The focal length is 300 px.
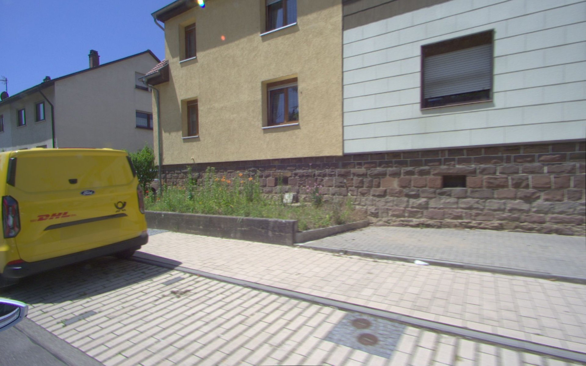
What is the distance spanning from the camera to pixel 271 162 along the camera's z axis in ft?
31.3

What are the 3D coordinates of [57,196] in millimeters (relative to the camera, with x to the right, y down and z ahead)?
(-3252, 105, 4132)

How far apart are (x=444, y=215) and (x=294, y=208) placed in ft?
11.8

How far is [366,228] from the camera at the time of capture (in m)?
7.62

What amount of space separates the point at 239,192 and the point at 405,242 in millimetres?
4727

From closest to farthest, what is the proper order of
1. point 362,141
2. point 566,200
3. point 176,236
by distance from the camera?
point 566,200, point 176,236, point 362,141

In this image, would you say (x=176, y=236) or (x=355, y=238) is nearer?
(x=355, y=238)

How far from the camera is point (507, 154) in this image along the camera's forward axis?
6.30 meters

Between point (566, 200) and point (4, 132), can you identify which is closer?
point (566, 200)

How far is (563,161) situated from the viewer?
581cm

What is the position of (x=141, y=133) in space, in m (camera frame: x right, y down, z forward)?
(-11.55, -4.02, 22.77)

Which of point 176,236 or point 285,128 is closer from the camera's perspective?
point 176,236

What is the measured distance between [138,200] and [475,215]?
22.5ft

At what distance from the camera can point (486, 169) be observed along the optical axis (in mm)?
6502

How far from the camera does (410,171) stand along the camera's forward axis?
7.32m

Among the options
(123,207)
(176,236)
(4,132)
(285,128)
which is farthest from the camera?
(4,132)

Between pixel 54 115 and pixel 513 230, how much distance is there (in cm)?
2343

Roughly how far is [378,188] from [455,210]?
1.85 metres

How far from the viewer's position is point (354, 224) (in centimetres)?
739

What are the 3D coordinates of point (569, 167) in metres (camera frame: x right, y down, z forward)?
(5.32, -0.39, 5.77)

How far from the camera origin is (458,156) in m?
6.72

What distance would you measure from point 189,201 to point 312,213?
147 inches

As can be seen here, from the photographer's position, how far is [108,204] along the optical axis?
4630 millimetres
